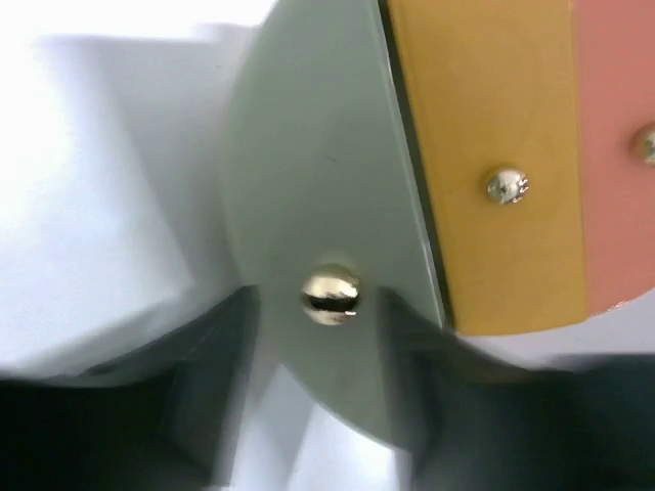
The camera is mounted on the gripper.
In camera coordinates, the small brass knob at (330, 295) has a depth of 144 mm.
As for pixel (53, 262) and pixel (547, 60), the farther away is pixel (547, 60).
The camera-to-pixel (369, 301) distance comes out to 151 mm.
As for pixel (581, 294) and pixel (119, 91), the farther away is pixel (581, 294).
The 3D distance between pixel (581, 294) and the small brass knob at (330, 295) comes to 188 mm.
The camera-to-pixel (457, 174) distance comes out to 225 mm.
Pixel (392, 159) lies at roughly 126 mm from the camera.
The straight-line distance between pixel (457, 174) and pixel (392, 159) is 113 mm.
